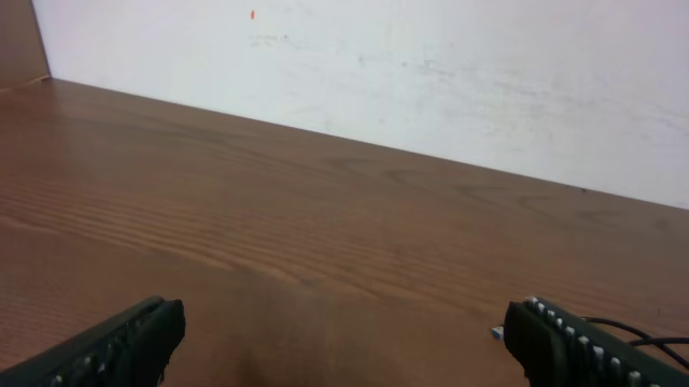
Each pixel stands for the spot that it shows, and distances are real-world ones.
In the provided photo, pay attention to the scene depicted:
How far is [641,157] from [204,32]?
75.4 cm

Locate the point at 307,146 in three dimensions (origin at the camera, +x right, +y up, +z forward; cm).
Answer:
(-6.3, 7.5, 55.6)

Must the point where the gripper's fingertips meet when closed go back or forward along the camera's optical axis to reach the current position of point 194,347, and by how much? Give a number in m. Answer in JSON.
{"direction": "forward", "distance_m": 0.154}

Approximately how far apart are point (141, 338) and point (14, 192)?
38.9 centimetres

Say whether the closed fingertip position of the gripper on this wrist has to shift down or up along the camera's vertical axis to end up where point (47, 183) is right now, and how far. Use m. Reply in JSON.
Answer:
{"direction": "up", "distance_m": 0.045}

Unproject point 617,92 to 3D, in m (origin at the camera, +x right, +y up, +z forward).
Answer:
(0.424, 0.159, 0.544)

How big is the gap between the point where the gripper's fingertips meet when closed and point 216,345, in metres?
0.200

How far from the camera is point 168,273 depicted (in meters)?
0.299

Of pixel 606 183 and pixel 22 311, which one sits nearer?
pixel 22 311

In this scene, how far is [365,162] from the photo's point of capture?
54.6 centimetres

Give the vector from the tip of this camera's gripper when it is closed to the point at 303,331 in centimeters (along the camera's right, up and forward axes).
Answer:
(-3.4, -7.6, 18.2)

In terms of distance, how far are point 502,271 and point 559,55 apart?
0.357 metres

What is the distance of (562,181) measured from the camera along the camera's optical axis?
2.055 feet

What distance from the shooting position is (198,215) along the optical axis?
1.213 feet

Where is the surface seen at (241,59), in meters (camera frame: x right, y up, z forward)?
(-0.170, 0.216, 0.560)

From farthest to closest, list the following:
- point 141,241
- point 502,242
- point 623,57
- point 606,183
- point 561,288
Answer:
point 606,183, point 623,57, point 502,242, point 561,288, point 141,241

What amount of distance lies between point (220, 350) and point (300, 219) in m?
0.173

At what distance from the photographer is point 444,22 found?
512 millimetres

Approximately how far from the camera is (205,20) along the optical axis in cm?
53.5

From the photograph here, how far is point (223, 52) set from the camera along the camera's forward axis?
0.556m

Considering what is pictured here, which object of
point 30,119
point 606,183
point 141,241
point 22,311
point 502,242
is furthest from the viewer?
point 606,183

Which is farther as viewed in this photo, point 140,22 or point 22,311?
point 140,22

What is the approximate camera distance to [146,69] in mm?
579

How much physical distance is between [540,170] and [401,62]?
0.316 meters

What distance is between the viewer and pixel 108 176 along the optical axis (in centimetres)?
39.5

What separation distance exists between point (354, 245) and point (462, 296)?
0.119m

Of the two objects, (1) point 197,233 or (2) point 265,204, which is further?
(2) point 265,204
